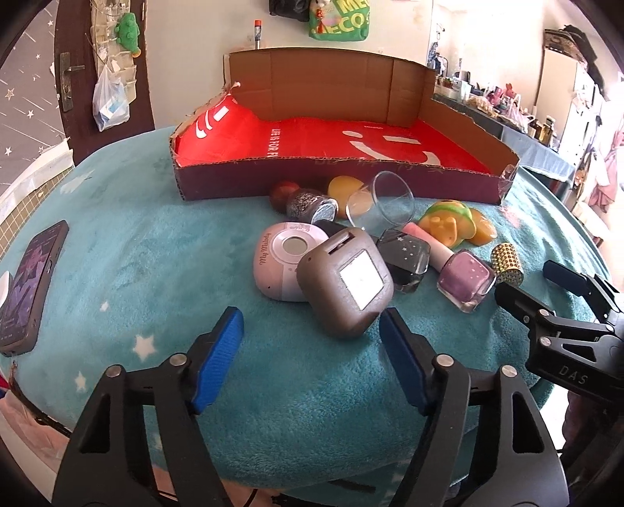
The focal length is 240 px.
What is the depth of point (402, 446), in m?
0.075
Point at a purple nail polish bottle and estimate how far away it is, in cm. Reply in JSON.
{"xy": [466, 279], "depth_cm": 12.5}
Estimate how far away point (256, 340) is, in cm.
11.4
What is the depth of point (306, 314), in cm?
12.7
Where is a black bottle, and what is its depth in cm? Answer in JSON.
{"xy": [404, 259], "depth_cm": 13.4}
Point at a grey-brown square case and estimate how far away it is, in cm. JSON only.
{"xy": [345, 283], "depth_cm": 10.8}
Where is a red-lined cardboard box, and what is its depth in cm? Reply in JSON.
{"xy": [460, 184], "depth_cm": 19.9}
